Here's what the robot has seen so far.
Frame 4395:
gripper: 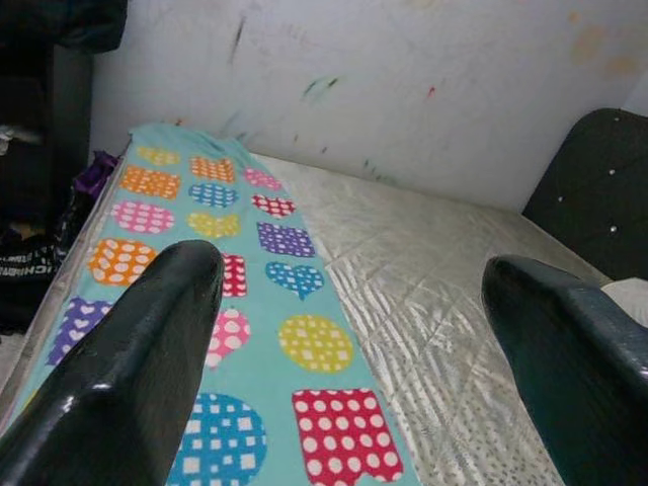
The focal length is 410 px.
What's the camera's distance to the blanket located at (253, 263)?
82.3 cm
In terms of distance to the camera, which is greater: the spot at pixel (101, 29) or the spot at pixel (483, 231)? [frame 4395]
the spot at pixel (483, 231)
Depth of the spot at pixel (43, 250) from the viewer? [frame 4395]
97.1 cm
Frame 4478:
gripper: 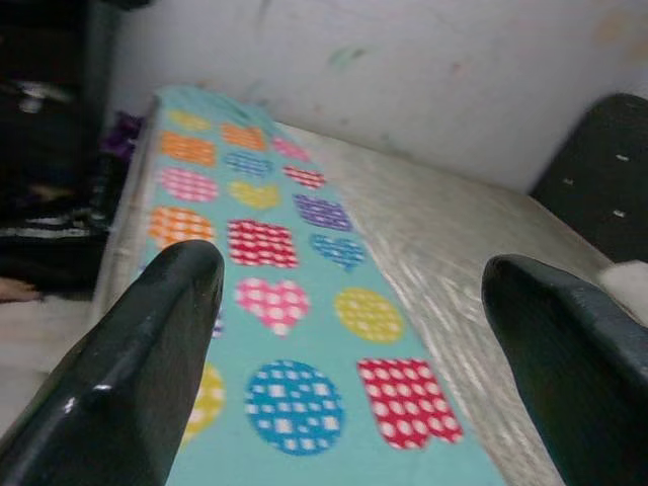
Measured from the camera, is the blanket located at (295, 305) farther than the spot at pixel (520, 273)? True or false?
true
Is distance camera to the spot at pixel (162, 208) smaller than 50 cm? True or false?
false
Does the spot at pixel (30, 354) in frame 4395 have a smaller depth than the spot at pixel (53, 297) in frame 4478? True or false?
true
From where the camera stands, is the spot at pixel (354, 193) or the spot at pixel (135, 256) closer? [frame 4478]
the spot at pixel (135, 256)
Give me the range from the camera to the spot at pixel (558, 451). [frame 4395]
7.4 cm
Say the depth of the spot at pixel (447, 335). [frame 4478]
75.5 cm
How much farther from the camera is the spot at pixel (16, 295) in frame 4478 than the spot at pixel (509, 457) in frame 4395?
30.2 cm
